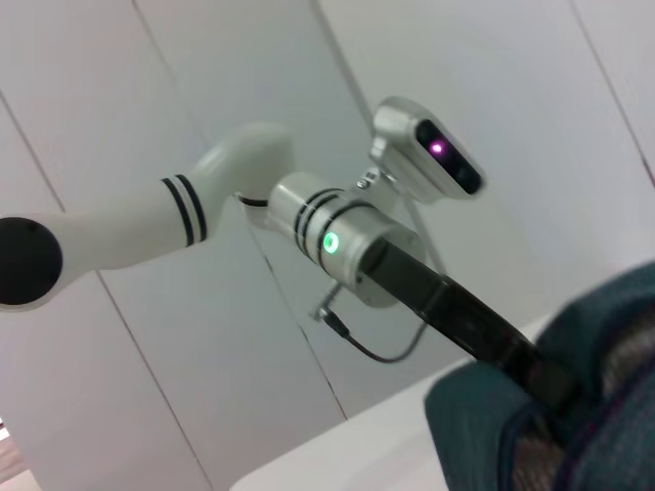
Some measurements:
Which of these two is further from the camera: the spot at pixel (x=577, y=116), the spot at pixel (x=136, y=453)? the spot at pixel (x=136, y=453)
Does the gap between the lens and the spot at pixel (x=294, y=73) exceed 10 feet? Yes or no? no
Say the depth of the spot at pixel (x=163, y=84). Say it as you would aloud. five feet
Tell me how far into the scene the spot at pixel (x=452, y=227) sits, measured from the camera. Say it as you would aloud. four feet
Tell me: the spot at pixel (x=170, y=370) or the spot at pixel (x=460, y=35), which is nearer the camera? the spot at pixel (x=460, y=35)
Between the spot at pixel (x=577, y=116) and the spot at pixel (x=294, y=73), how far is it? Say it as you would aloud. three feet
